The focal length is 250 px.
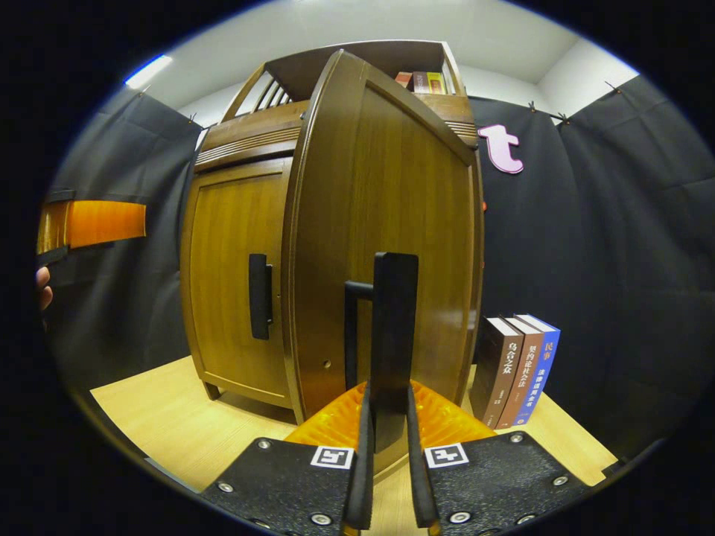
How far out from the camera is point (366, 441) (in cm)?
7.3

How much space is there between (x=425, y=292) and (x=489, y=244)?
2.186 feet

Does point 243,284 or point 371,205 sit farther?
point 243,284

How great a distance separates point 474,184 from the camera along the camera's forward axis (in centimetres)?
31.3

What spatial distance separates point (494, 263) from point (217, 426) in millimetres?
1011

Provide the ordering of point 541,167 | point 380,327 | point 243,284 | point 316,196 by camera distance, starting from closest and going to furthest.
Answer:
point 380,327 → point 316,196 → point 243,284 → point 541,167

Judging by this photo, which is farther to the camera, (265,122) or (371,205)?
(265,122)

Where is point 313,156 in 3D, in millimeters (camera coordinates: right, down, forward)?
(-30, -83, 140)

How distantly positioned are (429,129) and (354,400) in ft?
1.02

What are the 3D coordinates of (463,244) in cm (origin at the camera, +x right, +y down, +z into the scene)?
(14.6, -3.8, 30.5)

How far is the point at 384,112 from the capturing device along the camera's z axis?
0.593ft

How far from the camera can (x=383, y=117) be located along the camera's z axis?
0.18 metres

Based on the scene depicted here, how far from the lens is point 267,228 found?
0.38 metres

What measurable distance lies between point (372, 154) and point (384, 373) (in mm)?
179

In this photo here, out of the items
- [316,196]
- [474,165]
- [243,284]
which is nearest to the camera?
[316,196]

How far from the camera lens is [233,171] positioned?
0.38 meters

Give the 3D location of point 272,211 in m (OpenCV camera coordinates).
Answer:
(-0.143, -0.107, 0.373)

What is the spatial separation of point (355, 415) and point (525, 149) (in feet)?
3.75

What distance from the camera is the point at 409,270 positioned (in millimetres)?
120

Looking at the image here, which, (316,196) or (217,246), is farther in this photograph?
(217,246)

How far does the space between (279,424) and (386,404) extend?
478 mm

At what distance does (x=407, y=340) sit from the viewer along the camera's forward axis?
0.394 ft

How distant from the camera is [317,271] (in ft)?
0.48
